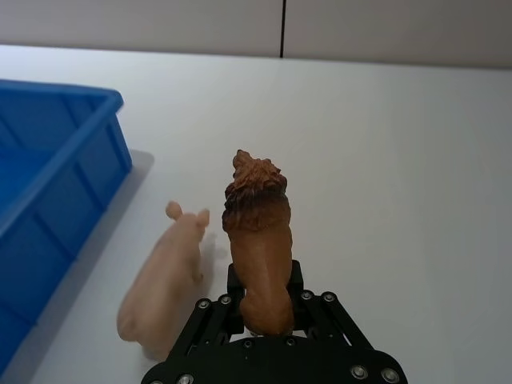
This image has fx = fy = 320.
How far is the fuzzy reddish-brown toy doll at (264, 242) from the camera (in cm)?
15.2
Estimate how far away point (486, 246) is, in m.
0.25
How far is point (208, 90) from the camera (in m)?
0.39
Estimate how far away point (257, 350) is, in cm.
10.7
